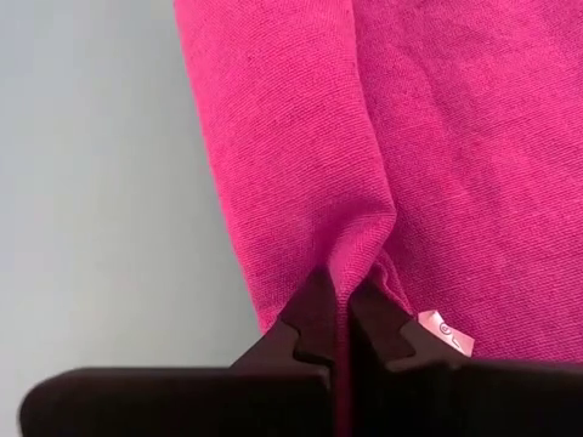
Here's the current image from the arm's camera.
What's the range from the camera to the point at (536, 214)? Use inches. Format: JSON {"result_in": 4.8}
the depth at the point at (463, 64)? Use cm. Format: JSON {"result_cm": 13.6}
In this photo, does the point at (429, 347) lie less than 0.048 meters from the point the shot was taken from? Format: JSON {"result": false}
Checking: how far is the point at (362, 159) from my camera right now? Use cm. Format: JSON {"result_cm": 10.4}
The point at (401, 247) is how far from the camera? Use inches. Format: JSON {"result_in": 4.8}
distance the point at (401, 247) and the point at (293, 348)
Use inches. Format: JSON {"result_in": 2.7}
